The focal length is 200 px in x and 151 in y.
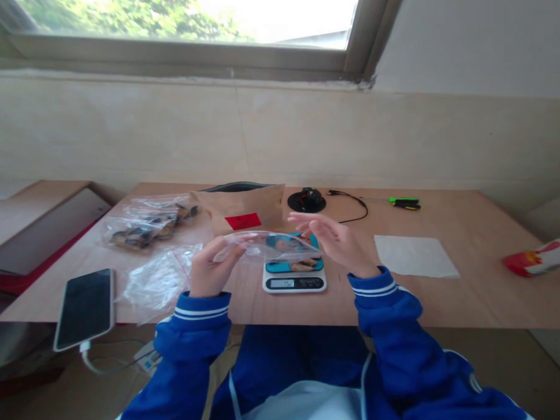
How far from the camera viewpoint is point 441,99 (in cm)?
44.9

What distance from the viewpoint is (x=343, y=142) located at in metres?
0.54

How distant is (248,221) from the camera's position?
0.44 meters

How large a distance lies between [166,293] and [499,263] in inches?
30.09

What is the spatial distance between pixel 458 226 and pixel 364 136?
1.438ft

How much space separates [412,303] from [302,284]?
210mm

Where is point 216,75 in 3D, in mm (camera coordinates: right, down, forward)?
(-136, -389, 425)

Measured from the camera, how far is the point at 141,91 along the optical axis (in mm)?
468

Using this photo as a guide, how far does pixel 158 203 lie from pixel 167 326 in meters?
0.42

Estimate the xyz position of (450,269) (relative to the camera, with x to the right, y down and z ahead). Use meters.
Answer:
(0.404, 0.189, 0.448)

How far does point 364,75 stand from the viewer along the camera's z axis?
40.9 centimetres

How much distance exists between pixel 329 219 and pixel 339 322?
0.29 meters

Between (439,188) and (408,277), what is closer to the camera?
(408,277)

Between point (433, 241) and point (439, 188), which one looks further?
point (439, 188)

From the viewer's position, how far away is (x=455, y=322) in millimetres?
359

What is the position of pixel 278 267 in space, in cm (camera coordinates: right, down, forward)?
(-0.1, 16.4, 42.1)

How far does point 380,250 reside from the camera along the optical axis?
0.49 m

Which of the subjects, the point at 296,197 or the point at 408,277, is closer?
the point at 408,277

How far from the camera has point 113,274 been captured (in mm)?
440

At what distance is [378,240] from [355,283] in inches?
11.30

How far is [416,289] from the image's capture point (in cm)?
41.4
